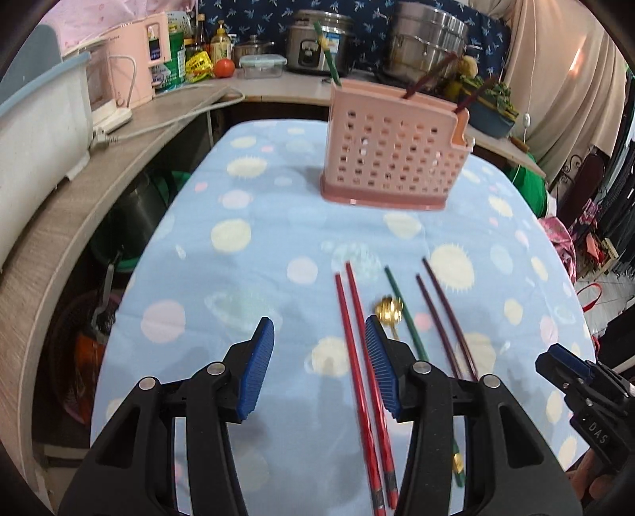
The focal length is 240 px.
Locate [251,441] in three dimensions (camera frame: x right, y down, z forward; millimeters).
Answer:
(-50, 138, 140)

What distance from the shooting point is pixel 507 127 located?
0.555 m

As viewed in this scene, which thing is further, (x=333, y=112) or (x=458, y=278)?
(x=458, y=278)

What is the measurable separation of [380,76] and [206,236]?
0.838 meters

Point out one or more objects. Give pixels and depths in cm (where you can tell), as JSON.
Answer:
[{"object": "pink perforated utensil holder", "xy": [391, 153], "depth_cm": 25.1}, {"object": "pink appliance", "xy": [138, 57]}, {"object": "curved wooden counter", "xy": [79, 206]}, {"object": "green chopstick", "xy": [409, 318], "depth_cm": 21.5}, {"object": "rice cooker", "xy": [314, 46]}, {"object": "blue dotted cloth", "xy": [254, 254], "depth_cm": 24.5}]

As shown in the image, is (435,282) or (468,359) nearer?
(468,359)

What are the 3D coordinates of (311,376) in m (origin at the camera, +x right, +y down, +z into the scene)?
(-0.005, 0.095, 0.178)

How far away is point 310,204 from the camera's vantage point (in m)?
0.301

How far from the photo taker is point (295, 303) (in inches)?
8.55

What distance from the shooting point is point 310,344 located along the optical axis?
0.640ft

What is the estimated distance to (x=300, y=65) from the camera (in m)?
0.643

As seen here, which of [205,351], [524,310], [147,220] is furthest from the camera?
[147,220]

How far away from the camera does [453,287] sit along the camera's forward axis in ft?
0.794

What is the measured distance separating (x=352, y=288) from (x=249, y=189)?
0.191 meters

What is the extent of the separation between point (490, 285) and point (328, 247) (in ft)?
0.681

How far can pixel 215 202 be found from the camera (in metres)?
0.289

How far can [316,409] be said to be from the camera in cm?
16.2

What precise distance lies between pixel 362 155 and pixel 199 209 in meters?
0.209
